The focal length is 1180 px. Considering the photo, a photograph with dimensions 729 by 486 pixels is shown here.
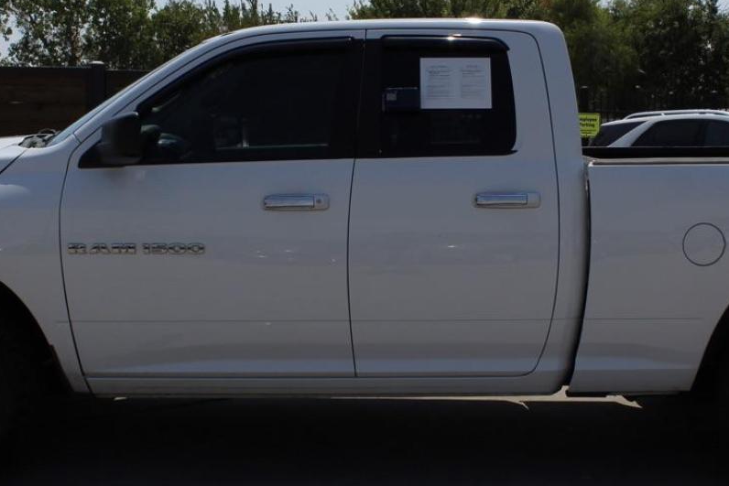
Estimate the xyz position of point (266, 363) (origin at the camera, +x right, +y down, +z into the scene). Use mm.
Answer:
(-438, 540, 5289)

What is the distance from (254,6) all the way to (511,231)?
4289 cm

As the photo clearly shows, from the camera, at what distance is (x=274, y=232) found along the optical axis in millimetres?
5152

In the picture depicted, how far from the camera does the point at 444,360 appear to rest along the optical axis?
17.3 feet

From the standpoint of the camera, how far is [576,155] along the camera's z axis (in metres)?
5.18

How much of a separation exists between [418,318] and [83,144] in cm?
167

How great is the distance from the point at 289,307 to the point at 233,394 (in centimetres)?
53

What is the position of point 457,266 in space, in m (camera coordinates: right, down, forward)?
(0.40, 0.10, 5.12)

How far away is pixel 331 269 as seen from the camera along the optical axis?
5.15 m

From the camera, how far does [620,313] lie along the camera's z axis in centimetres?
518

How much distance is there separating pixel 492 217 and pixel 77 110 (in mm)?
5543

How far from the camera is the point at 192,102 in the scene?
5.35 meters

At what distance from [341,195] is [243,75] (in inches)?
29.1

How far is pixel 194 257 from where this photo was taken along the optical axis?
5.19 m

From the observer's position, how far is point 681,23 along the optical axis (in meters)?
44.1

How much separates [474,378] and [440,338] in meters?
0.25

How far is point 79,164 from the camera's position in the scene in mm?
5280

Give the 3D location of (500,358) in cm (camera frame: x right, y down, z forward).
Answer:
(61, 52, 527)
